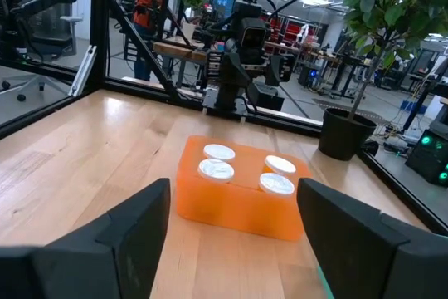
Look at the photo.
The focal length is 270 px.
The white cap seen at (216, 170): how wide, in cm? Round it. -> Measured across, the white cap seen at (216, 170) comes to 4 centimeters.
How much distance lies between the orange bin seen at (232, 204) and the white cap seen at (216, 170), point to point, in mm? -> distance from the orange bin seen at (232, 204) to the white cap seen at (216, 170) is roughly 46 millimeters
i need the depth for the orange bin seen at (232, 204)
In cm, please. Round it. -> The orange bin seen at (232, 204) has a depth from the camera of 32 centimeters.
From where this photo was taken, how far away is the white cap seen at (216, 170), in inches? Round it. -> The white cap seen at (216, 170) lies at roughly 13 inches from the camera.
